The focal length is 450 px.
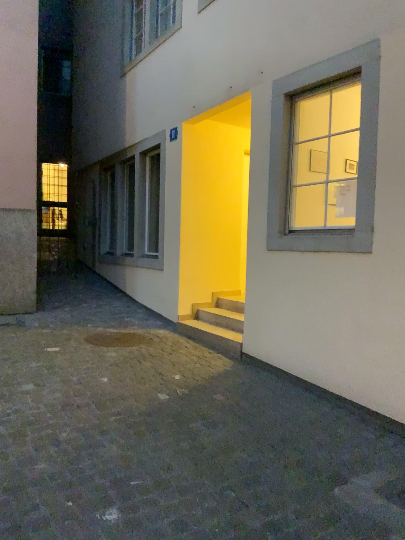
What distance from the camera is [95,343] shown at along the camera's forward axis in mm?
4605

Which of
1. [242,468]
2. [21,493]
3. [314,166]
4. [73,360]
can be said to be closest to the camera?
[21,493]

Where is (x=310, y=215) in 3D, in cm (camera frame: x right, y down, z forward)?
(107, -48, 442)

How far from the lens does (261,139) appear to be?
164 inches

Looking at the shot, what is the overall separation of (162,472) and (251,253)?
2367 millimetres

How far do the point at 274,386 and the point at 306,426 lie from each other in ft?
2.29

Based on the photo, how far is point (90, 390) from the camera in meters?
3.38

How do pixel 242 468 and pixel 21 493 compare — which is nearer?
pixel 21 493

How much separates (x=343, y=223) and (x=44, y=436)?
2.67 m

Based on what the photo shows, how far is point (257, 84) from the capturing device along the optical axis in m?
4.28

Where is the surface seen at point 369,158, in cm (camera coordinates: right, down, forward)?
(123, -78, 329)

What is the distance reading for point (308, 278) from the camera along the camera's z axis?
3.78 metres

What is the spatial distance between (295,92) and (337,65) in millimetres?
489

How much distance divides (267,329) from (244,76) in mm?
2506

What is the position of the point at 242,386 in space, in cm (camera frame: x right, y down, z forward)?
(34, 101, 373)

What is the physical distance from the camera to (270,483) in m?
2.40

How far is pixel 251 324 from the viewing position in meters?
4.44

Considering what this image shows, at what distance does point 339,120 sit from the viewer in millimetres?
4816

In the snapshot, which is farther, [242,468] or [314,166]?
[314,166]

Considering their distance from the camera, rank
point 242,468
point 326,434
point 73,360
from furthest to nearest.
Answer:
1. point 73,360
2. point 326,434
3. point 242,468

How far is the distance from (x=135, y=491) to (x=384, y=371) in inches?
76.4

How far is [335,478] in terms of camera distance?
250 centimetres

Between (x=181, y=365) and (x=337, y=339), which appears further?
(x=181, y=365)
